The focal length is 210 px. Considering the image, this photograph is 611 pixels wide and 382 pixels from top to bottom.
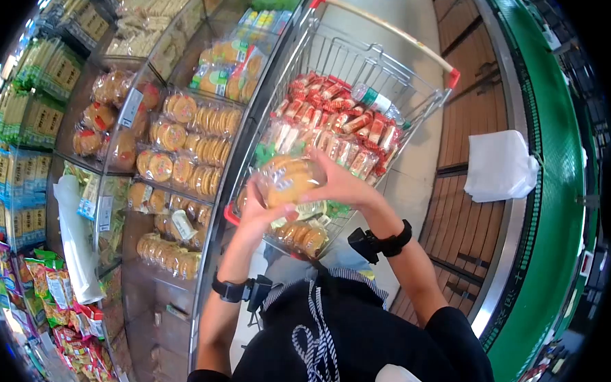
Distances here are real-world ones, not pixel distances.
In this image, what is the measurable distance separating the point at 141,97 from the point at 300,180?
0.472m

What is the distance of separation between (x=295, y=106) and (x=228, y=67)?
295mm

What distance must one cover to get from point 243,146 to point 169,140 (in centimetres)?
28.1

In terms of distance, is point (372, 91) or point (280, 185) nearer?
point (280, 185)

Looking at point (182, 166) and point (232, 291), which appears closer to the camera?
point (232, 291)

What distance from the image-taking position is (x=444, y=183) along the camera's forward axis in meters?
1.260

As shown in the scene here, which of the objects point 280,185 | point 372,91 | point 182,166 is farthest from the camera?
point 372,91

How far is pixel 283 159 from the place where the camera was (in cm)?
34.6

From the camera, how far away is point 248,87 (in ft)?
2.134

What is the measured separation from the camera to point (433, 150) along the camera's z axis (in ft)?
4.609

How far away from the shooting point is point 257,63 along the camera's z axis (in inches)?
26.10

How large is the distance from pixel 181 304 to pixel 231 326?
640 millimetres

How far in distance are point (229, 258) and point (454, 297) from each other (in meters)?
1.122

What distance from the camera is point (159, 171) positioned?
20.62 inches

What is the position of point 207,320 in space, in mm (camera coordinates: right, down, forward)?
(-164, 219, 280)

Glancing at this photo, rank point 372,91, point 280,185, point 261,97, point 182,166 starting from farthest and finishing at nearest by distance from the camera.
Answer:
point 261,97
point 372,91
point 182,166
point 280,185

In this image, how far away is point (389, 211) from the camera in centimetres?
29.8

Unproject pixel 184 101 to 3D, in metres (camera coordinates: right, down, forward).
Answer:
(-0.358, -0.271, 0.515)

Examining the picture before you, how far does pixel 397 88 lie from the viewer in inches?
22.99

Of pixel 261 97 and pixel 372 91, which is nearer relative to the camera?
pixel 372 91

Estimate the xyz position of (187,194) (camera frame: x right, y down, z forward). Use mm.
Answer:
(-350, 8, 559)

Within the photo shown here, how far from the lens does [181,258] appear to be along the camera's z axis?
0.568 metres

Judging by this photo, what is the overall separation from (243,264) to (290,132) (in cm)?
41.7
